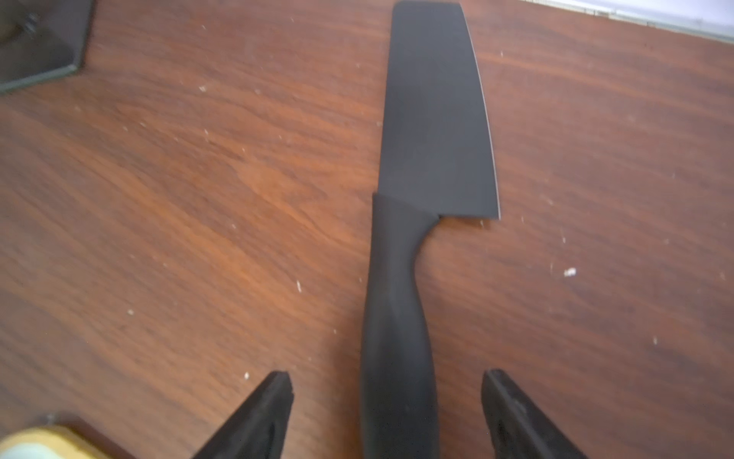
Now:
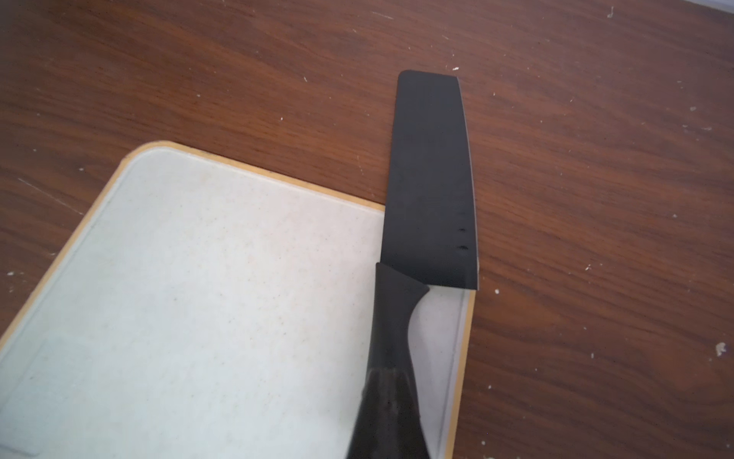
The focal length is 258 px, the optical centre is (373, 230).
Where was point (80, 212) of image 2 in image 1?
out of view
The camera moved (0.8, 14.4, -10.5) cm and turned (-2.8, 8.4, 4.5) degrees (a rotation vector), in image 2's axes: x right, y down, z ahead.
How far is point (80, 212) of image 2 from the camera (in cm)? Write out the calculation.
Match in image 1: out of view, so can't triangulate
Depth: about 18.4 cm
